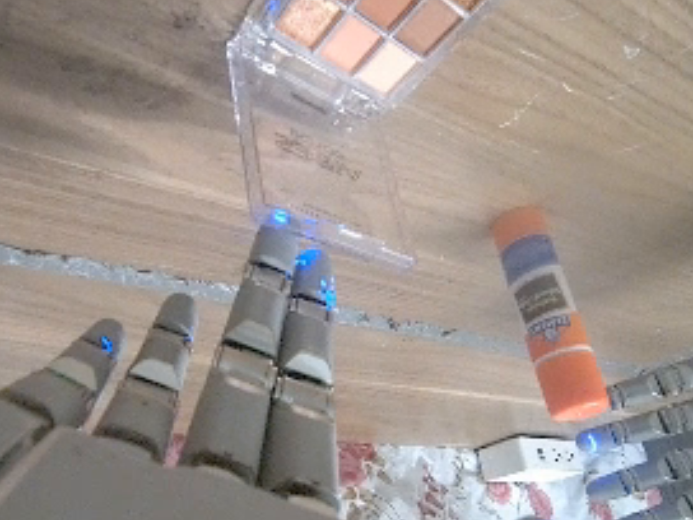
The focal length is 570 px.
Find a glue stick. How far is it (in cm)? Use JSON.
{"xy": [556, 337], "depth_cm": 27.9}
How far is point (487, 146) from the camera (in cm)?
26.1
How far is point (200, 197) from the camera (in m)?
0.268
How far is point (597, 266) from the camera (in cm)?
37.8
